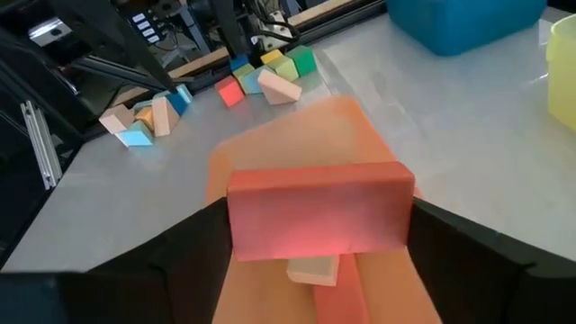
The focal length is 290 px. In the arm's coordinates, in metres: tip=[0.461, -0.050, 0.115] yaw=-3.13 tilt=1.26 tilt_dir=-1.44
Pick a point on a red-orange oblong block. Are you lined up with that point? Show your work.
Red-orange oblong block: pixel (314, 209)
Going straight down, the gripper lands at: (316, 213)
Gap right in the image: about 0.002 m
Gap up in the image: about -0.008 m
Image right, in the arm's axes = (cos(yaw), sin(yaw)) = (cos(-3.13), sin(-3.13)) = (-1.000, -0.012)
Image up, in the arm's axes = (-sin(yaw), cos(yaw)) = (0.012, -1.000)
Move = gap right * image right + gap up * image up = 0.002 * (-1.000, -0.012) + (-0.008) * (0.012, -1.000) = (-0.002, 0.008) m
Goal = tip + move = (0.461, -0.050) + (-0.002, 0.008) = (0.459, -0.042) m
Distance to move = sqrt((-0.002)^2 + 0.008^2) = 0.008 m
Lined up (within 0.02 m)? 0.008 < 0.02, so yes
